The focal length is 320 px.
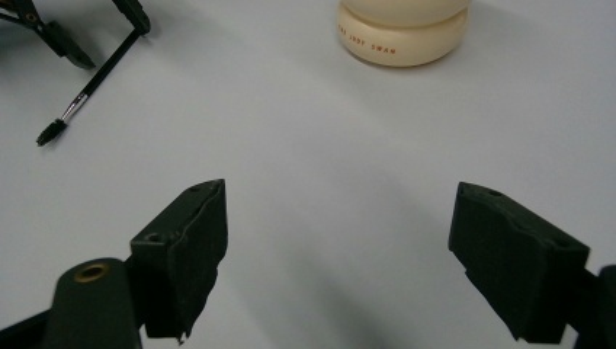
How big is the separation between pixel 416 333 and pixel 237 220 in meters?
0.107

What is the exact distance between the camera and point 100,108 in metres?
0.251

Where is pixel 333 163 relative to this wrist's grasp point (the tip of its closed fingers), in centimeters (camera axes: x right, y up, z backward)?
(0.7, 1.3, -8.3)

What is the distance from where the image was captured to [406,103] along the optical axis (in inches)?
8.57

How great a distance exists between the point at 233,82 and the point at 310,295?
0.175 meters

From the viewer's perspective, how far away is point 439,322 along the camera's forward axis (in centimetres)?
14.0

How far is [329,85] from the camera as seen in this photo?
0.236m

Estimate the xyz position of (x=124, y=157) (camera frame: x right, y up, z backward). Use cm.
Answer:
(-12.7, 1.1, -21.7)

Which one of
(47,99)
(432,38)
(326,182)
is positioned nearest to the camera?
(326,182)

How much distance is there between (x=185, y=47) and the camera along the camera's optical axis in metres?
0.287

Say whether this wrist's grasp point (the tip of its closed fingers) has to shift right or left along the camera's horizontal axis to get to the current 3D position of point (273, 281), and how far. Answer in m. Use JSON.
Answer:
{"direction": "left", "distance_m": 0.026}

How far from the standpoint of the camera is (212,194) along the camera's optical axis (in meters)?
0.088

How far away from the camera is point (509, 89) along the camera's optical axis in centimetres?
21.8

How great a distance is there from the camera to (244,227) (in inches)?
6.96

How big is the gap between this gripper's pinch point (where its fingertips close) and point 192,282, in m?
0.056

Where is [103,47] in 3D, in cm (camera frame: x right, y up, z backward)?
(-19.6, 12.2, -30.2)

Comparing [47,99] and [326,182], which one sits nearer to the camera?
[326,182]

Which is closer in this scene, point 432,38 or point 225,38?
point 432,38

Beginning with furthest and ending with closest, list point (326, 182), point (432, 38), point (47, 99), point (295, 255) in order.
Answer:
point (47, 99), point (432, 38), point (326, 182), point (295, 255)

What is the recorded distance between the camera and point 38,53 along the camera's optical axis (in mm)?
308

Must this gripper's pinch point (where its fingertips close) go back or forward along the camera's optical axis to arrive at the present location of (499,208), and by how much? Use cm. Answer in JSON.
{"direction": "back", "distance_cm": 3.4}

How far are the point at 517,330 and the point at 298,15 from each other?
296 mm

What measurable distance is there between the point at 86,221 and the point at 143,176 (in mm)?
41

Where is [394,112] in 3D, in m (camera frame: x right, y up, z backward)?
(0.059, 0.042, -0.214)

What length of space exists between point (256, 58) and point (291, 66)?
33 millimetres

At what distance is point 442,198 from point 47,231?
0.769 feet

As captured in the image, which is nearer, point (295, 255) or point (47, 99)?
point (295, 255)
